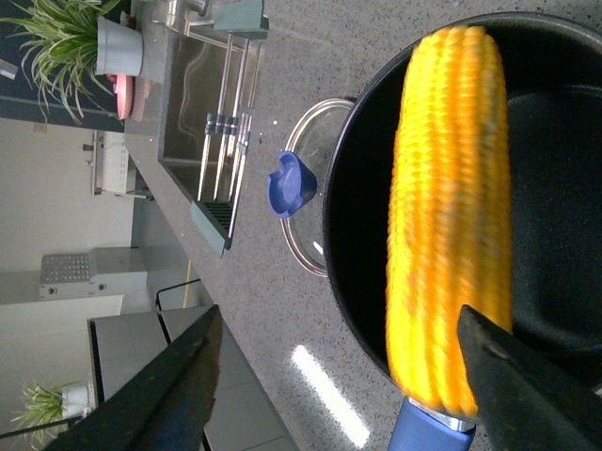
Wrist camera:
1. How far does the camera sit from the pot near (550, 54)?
154mm.
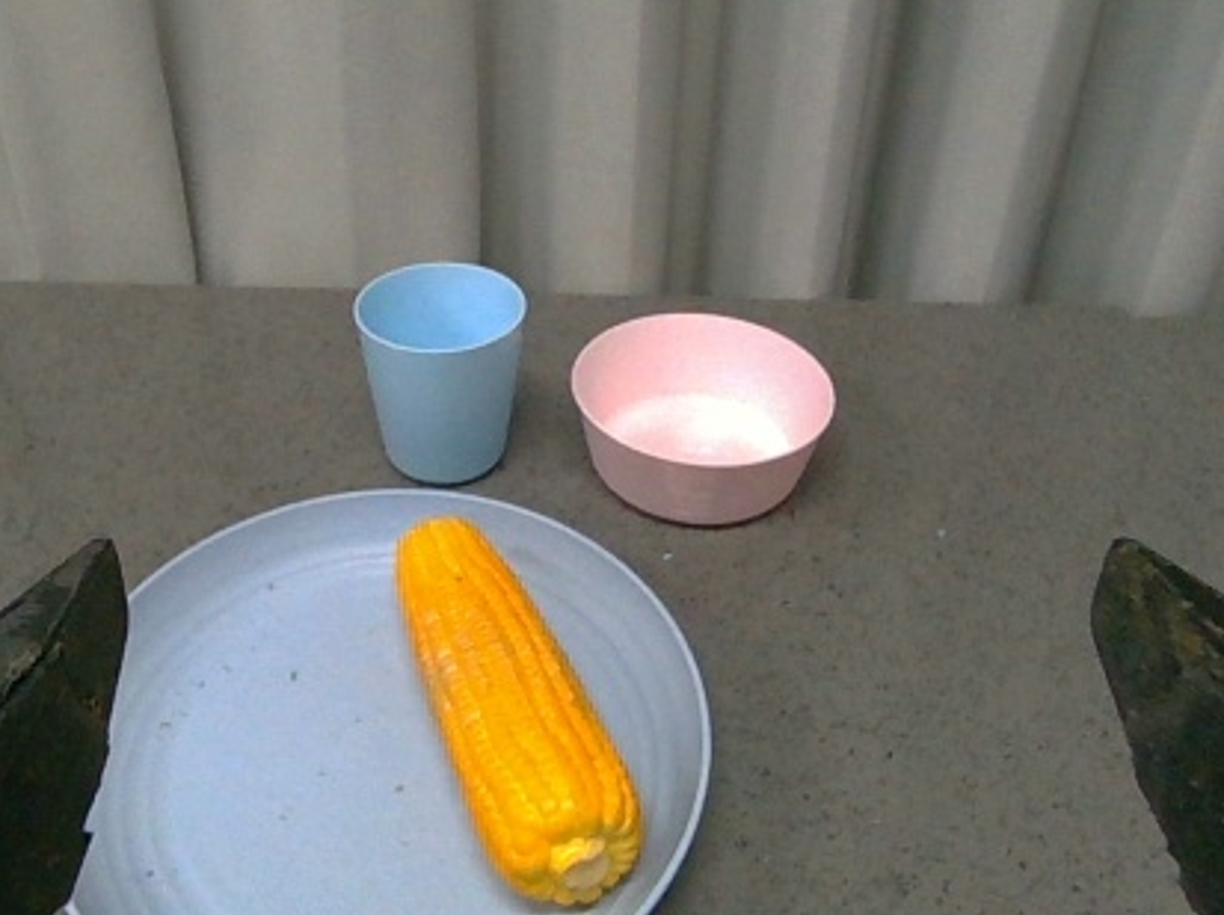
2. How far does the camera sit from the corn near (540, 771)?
358mm.
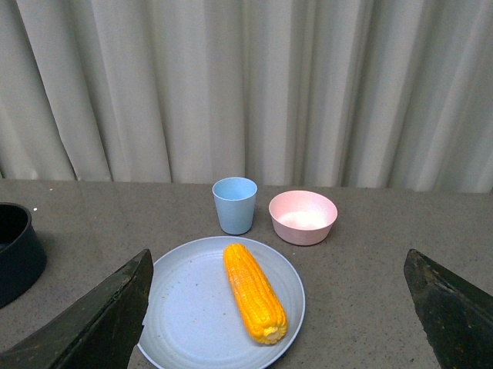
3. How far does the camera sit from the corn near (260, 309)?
358mm.
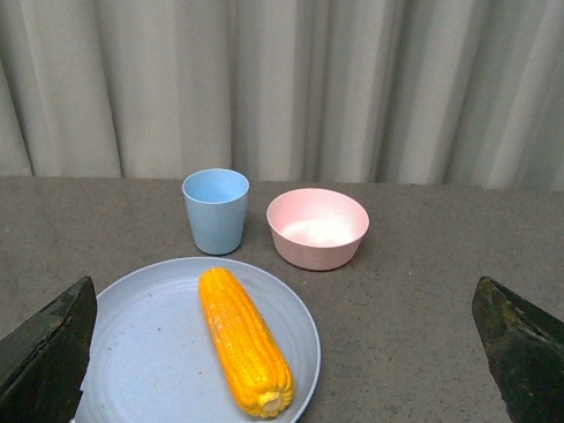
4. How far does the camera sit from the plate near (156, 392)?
389mm.
